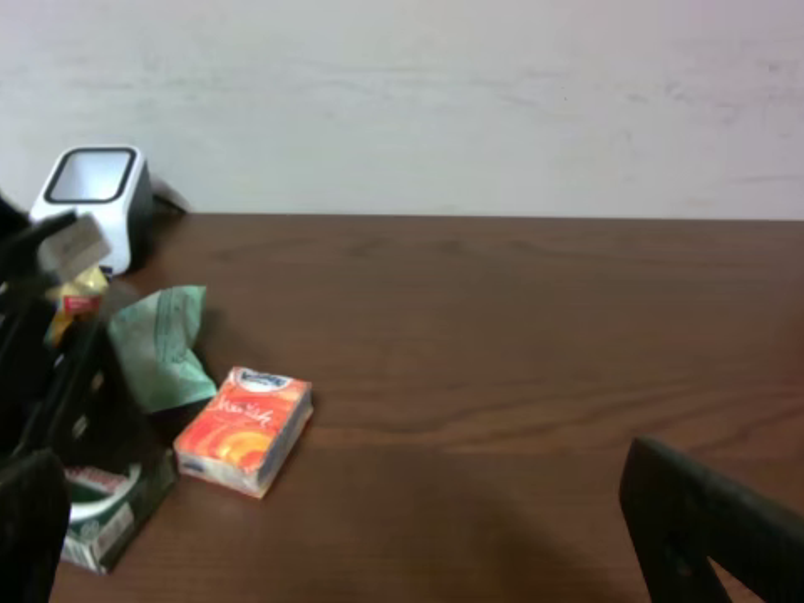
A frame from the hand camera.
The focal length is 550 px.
**Question:** The mint-green packet seen at 156,325 — depth?
**Answer:** 0.365 meters

**Question:** How far do I need to slide sideways to line up with the mint-green packet seen at 156,325?
**Answer:** Left: 0.122 meters

